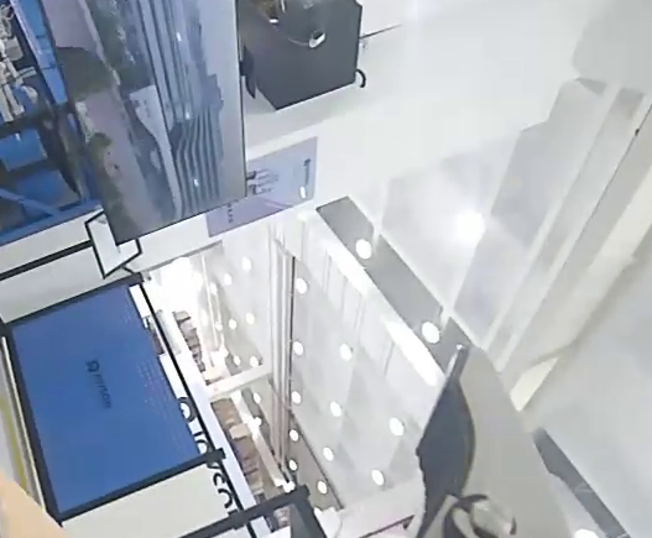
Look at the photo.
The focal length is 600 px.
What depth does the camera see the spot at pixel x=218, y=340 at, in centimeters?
About 575.9cm

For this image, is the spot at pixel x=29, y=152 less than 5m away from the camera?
Yes

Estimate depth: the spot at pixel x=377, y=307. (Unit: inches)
About 229.5in

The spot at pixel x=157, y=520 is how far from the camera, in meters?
About 3.132m

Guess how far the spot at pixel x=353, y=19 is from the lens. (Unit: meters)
About 3.909m

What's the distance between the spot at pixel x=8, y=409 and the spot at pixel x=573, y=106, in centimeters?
About 467.3cm

